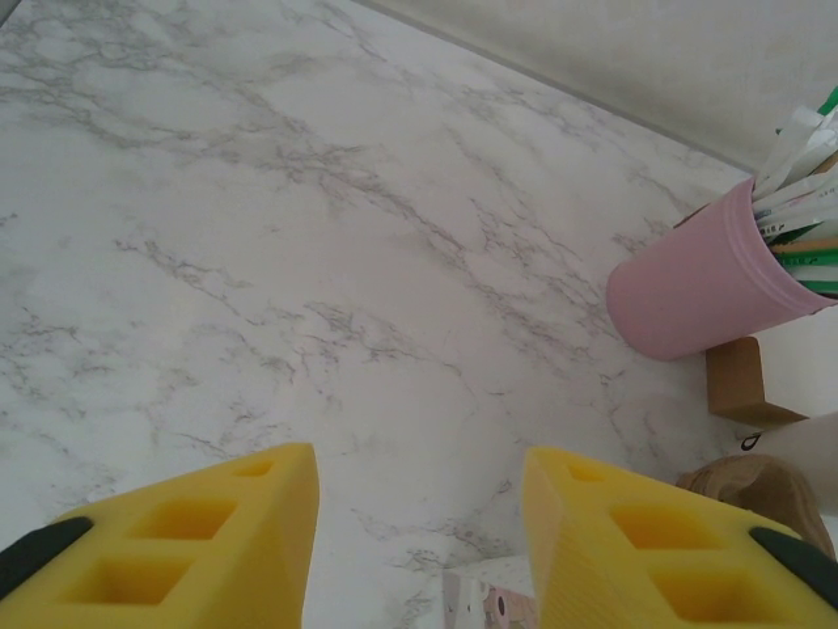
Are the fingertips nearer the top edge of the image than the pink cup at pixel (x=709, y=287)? No.
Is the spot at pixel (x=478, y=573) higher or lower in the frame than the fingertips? In the frame, the spot at pixel (x=478, y=573) appears lower than the fingertips.
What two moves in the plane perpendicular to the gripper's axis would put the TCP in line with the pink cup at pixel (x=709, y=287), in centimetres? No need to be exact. The gripper should go 21 cm right and 10 cm down.
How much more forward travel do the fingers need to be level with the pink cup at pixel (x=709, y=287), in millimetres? About 277 mm.
